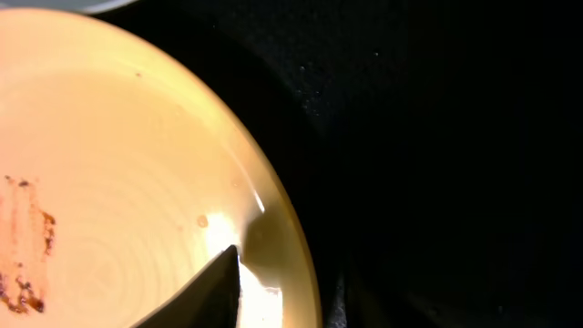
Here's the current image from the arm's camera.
jaw tips to the yellow plate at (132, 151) forward along the gripper's pointing direction ... 2.7 cm.
fingertip line-up move for the yellow plate ... Left 5.7 cm; up 3.0 cm.
